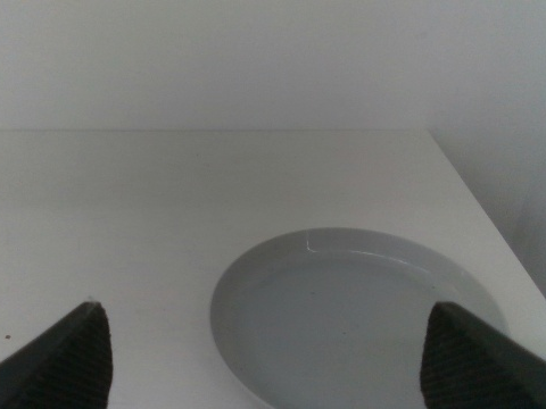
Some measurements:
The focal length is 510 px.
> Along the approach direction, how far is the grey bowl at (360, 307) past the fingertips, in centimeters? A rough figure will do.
21
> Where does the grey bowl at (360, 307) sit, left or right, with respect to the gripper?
right
